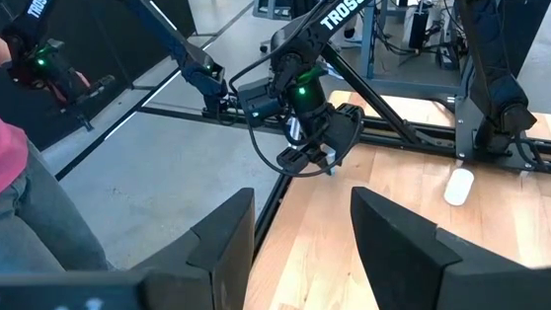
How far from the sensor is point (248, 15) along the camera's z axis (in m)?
3.840

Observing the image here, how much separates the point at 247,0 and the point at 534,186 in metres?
4.166

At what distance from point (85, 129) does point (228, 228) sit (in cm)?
276.1

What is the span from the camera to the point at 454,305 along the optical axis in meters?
0.058

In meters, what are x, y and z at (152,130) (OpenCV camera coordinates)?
(-0.894, -0.178, 2.317)

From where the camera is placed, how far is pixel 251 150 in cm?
202.5

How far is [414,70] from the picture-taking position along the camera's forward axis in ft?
7.383

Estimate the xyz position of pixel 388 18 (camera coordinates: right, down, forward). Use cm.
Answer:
(107.8, -130.5, 297.9)

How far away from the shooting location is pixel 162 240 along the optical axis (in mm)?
1597

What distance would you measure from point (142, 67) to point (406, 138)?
2.865 m

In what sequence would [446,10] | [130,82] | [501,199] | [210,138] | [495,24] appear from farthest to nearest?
[130,82]
[446,10]
[210,138]
[501,199]
[495,24]

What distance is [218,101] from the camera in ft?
2.537

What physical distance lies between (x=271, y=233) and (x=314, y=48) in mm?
312

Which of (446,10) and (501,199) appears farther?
(446,10)

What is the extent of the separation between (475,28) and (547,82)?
2.448m

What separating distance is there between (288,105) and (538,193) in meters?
0.463

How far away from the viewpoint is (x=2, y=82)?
6.125 feet

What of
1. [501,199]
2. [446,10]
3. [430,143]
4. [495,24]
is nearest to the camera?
[495,24]

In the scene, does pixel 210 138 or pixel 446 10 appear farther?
pixel 446 10

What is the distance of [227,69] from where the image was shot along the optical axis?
287.8cm

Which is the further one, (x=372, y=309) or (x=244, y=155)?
(x=244, y=155)

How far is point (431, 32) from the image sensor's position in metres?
2.495

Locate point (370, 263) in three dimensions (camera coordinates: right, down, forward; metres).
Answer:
(0.029, 0.033, 0.097)
